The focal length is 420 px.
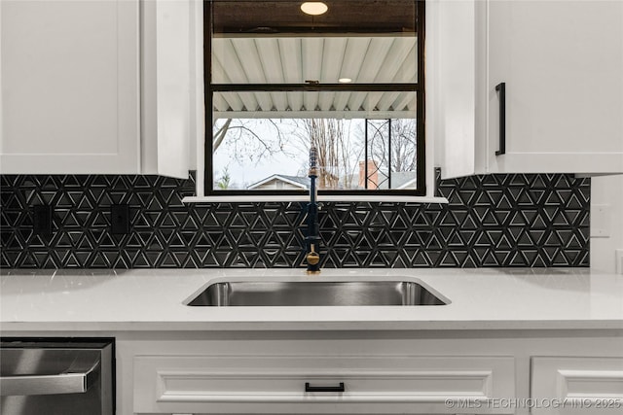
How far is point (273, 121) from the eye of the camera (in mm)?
1727

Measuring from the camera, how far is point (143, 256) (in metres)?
1.60

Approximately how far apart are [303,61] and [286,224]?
2.22 feet

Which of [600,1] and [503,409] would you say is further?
[600,1]

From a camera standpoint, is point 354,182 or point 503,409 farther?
point 354,182

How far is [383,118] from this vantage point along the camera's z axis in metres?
1.73

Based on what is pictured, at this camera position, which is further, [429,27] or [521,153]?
[429,27]

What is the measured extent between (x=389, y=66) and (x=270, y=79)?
49cm

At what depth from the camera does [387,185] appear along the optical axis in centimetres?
172

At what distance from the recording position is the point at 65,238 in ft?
5.23

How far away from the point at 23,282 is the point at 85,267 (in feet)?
0.79

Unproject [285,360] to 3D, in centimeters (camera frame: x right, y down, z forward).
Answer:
(-6, 35, 96)

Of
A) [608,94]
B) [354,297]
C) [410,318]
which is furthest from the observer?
[354,297]

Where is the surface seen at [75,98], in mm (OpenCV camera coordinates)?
(-678, -313, 1215)

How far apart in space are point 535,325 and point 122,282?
46.5 inches

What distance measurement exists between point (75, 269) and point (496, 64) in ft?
5.23

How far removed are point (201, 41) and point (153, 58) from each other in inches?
20.4

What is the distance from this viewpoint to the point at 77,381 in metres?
0.91

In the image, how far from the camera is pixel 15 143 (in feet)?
4.00

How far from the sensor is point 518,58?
3.95 feet

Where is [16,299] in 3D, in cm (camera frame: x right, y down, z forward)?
(-79, 25, 113)

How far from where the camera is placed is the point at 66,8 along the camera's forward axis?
1.21m

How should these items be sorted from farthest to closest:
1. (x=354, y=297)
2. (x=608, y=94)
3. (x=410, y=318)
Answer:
(x=354, y=297) > (x=608, y=94) > (x=410, y=318)
